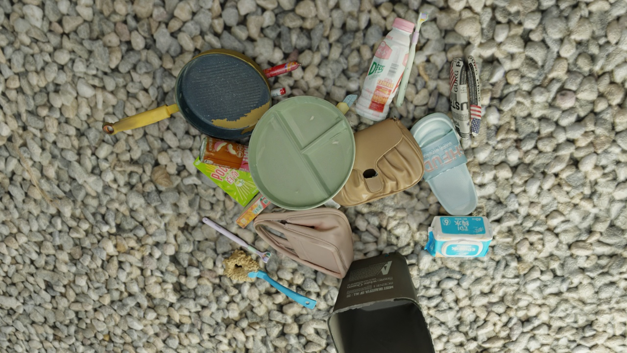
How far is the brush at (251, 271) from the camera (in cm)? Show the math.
Edge pixels: (232, 253), (313, 309)
Physical size across the line of sight: about 24.3 cm
Size in the image = sqrt((313 - 232)^2 + (309 - 253)^2) = 98 px
Focal length: about 450 px
Distance from the camera = focal length * physical size / size in the image = 450 * 24.3 / 98 = 111.6 cm
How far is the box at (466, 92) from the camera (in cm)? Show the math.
Edge pixels: (461, 58), (468, 138)
Physical size across the line of sight: about 15.8 cm
Size in the image = sqrt((468 - 461)^2 + (138 - 58)^2) = 80 px
Distance from the camera = focal length * physical size / size in the image = 450 * 15.8 / 80 = 88.9 cm
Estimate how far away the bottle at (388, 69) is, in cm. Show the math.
Edge pixels: (405, 19), (367, 119)
Physical size across the line of sight: about 21.1 cm
Size in the image = sqrt((405 - 367)^2 + (119 - 19)^2) = 107 px
Distance from the camera = focal length * physical size / size in the image = 450 * 21.1 / 107 = 88.7 cm
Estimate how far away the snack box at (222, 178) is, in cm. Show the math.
Edge pixels: (197, 157), (249, 201)
Physical size across the line of sight: about 15.7 cm
Size in the image = sqrt((249 - 197)^2 + (201 - 157)^2) = 68 px
Distance from the camera = focal length * physical size / size in the image = 450 * 15.7 / 68 = 103.9 cm
